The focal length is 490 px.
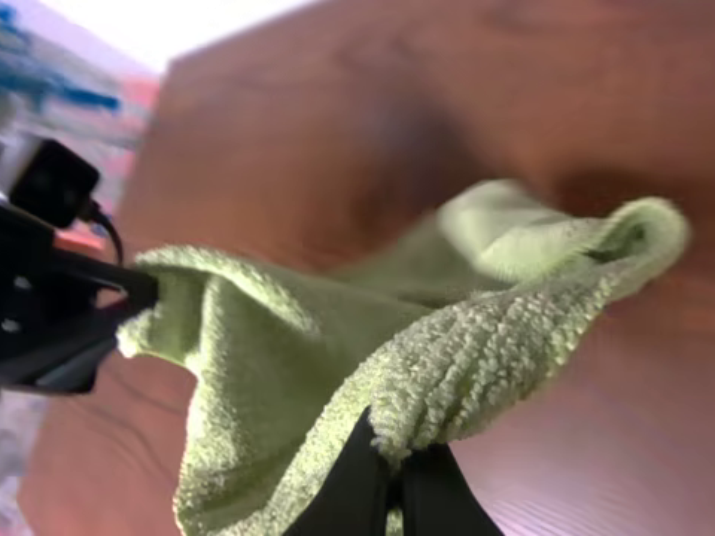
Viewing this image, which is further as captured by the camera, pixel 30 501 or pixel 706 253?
pixel 30 501

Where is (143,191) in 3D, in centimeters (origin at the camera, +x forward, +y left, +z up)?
(84.8, 36.2, 13.1)

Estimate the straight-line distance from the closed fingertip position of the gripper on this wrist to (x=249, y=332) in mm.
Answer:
133

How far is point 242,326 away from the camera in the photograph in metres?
0.21

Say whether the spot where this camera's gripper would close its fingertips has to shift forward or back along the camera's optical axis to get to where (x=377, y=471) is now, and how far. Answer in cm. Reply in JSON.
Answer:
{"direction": "back", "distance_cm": 2.2}

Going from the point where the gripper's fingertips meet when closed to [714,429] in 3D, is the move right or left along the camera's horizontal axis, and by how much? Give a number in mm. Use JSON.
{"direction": "right", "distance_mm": 175}

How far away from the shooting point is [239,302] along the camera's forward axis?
0.724 feet

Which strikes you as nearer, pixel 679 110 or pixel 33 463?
pixel 679 110

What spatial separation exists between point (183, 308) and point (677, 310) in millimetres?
261

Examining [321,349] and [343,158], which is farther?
[343,158]

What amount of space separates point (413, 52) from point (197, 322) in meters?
0.36

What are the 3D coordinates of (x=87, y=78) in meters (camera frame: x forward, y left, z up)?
(1.057, 0.569, 0.402)

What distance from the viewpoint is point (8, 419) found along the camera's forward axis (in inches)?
38.98

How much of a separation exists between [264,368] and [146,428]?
0.49m

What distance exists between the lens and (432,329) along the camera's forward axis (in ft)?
0.33

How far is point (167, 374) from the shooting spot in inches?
24.43

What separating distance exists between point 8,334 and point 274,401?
0.13m

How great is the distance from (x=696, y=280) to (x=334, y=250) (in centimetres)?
30.1

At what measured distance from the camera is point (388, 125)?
0.47m

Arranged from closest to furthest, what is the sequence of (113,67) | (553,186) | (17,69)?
1. (553,186)
2. (17,69)
3. (113,67)

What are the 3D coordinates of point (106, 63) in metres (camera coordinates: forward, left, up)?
(1.067, 0.535, 0.439)

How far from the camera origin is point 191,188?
0.72 metres

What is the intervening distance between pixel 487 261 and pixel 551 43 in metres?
0.18

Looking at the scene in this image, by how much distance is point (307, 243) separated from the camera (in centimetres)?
50.1

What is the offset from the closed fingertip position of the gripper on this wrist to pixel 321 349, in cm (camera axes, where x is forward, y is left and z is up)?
(13.2, 2.3, -0.3)

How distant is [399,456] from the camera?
0.08 meters

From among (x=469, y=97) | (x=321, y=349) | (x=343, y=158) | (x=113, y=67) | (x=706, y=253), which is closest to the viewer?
(x=321, y=349)
